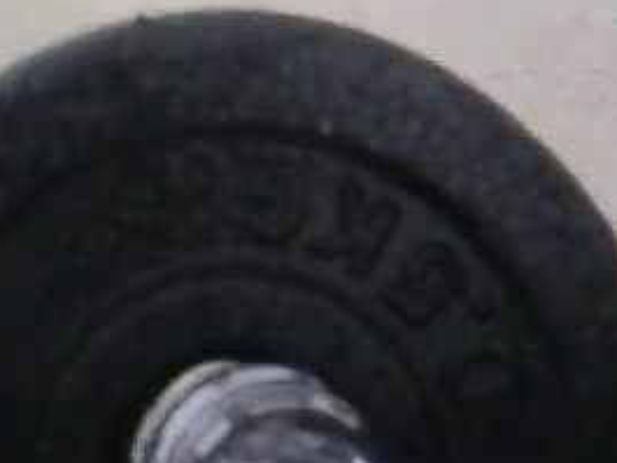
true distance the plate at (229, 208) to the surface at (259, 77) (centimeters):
1.2
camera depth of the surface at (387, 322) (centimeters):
10.8
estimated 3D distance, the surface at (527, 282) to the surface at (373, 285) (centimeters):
1.4
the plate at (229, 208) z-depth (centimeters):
10.5
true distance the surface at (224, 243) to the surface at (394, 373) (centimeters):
2.0
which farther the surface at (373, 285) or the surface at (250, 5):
surface at (250, 5)
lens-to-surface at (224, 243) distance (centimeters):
10.6
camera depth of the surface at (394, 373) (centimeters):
10.9
